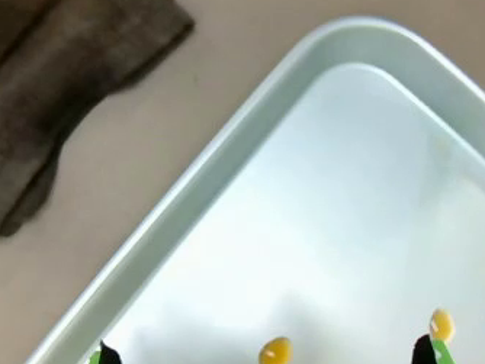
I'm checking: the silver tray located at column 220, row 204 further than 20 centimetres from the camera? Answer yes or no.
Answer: Yes.
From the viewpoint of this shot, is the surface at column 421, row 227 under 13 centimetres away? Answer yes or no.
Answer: No.
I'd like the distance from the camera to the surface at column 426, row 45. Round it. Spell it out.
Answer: Twenty-six centimetres.
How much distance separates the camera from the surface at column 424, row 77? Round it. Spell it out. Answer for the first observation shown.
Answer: Twenty-seven centimetres.
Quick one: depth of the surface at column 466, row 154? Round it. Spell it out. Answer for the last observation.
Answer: Twenty-eight centimetres.
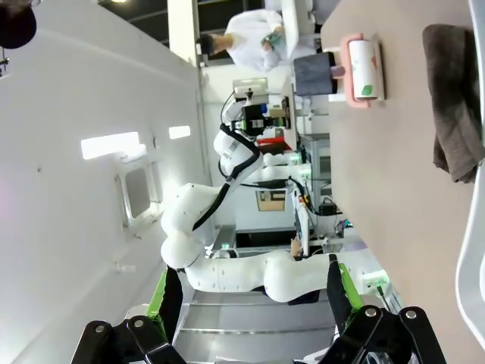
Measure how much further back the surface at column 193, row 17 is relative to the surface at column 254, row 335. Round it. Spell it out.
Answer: Two hundred centimetres.
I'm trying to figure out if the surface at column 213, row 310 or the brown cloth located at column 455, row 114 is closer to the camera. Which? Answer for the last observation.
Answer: The brown cloth located at column 455, row 114.
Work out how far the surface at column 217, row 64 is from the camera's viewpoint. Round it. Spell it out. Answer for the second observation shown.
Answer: Five hundred seventy-three centimetres.
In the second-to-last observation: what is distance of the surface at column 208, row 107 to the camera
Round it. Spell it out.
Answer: Twenty-six centimetres.
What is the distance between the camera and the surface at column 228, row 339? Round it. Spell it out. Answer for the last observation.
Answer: Three hundred thirty centimetres.
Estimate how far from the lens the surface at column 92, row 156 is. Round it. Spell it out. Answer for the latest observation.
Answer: Two hundred twenty-five centimetres.
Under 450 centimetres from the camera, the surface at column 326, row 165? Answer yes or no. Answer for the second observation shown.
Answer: Yes.
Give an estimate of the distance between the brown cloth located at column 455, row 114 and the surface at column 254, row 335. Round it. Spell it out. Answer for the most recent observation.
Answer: Three hundred seventy-four centimetres.
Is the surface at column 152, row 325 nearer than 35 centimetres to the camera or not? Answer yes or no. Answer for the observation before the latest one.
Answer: Yes.
